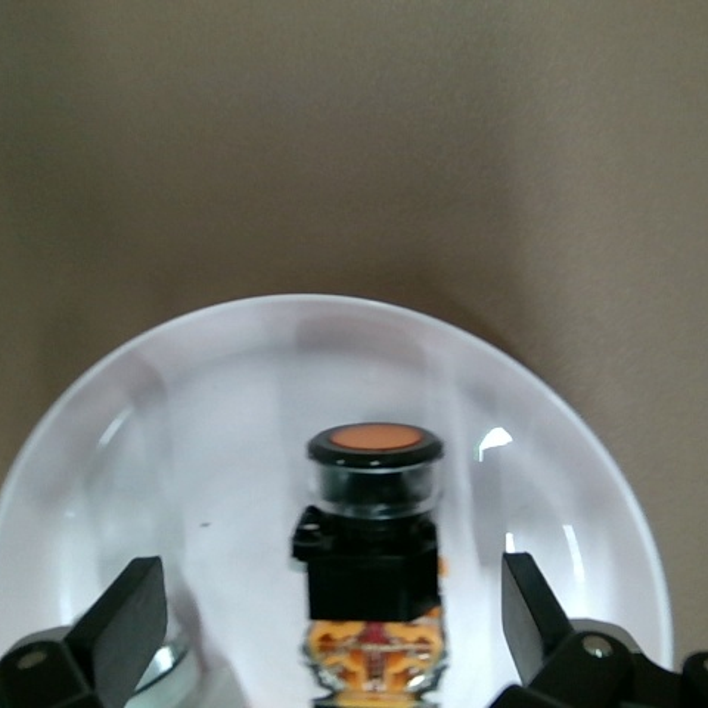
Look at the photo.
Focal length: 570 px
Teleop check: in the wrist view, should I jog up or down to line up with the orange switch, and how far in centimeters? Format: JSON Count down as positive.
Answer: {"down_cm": -1.6}
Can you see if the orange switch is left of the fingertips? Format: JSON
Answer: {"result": false}
